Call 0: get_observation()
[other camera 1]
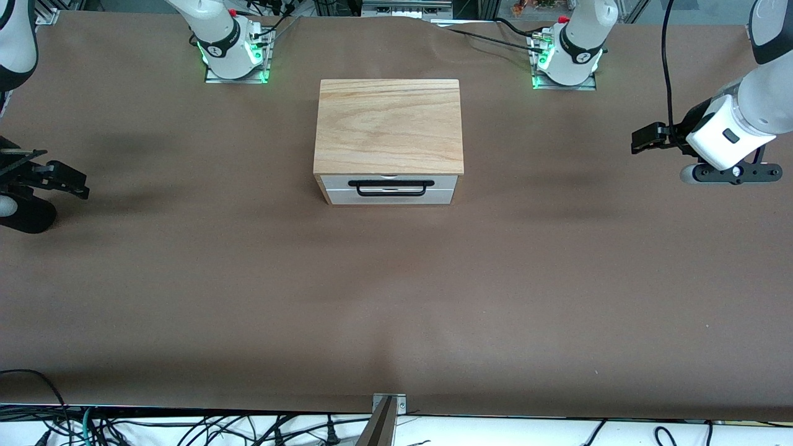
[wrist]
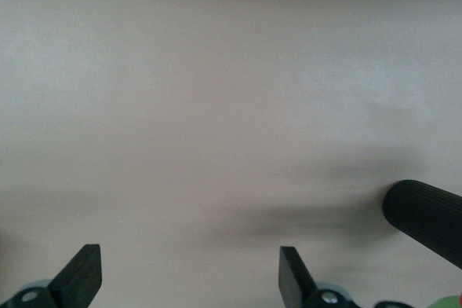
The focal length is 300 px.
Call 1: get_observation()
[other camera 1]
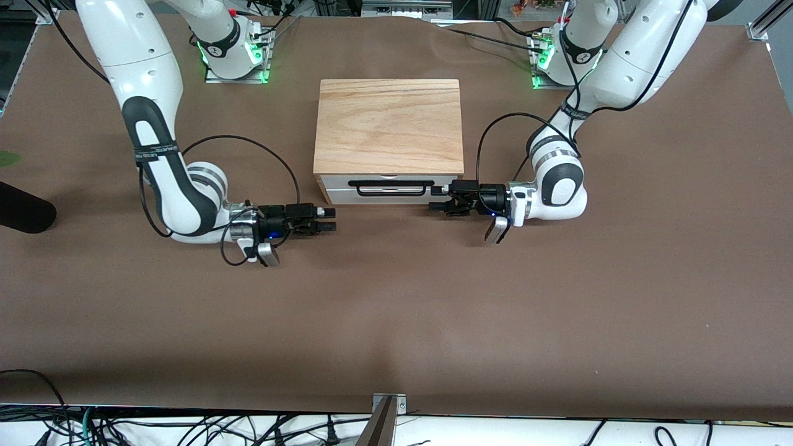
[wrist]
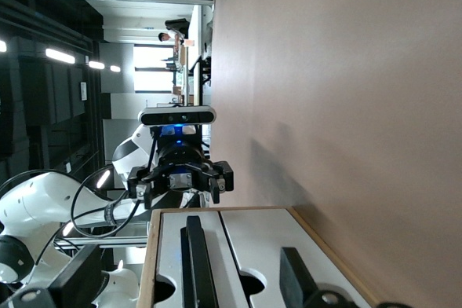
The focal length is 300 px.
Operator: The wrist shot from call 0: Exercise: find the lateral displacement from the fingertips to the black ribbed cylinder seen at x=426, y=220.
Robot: 13.2 inches right
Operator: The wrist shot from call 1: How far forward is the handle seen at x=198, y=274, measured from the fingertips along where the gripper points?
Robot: Approximately 2.3 inches
